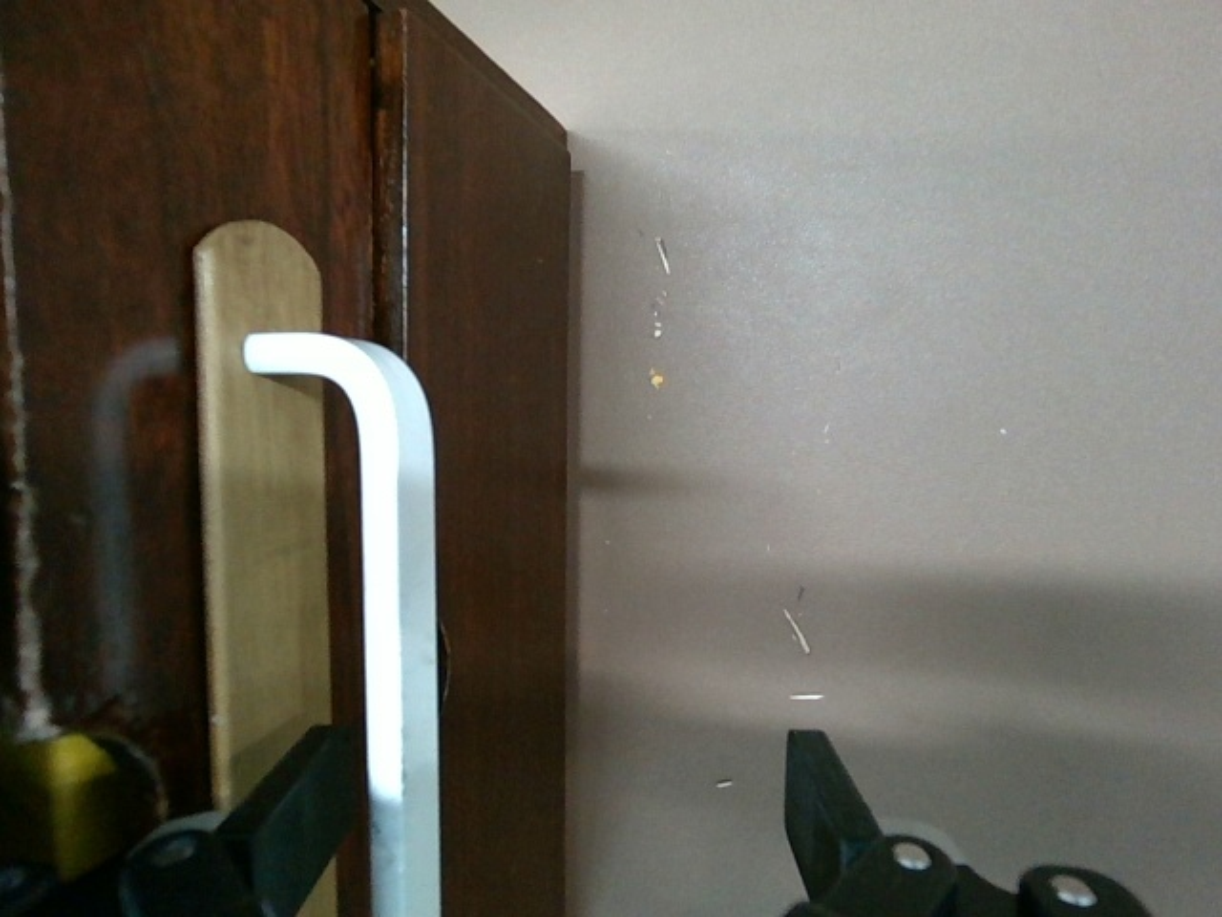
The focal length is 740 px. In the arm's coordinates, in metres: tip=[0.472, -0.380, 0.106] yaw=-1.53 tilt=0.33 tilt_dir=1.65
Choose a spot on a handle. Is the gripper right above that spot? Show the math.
Handle: at (400, 574)
Spot straight below the gripper: (691, 603)
Error right in the image ≈ -0.014 m
Error up in the image ≈ 0.048 m
Image right, in the arm's axes = (cos(yaw), sin(yaw)) = (cos(-1.53), sin(-1.53)) = (0.041, -0.999)
Image up, in the arm's axes = (-sin(yaw), cos(yaw)) = (0.999, 0.041)
Move = error right × image right + error up × image up = -0.014 × (0.041, -0.999) + 0.048 × (0.999, 0.041) = (0.047, 0.016) m
New position = tip + move = (0.472, -0.380) + (0.047, 0.016) = (0.519, -0.364) m
Distance to move = √(0.047² + 0.016²) = 0.050 m
Lined up (within 0.02 m)? 0.050 ≥ 0.02, so no
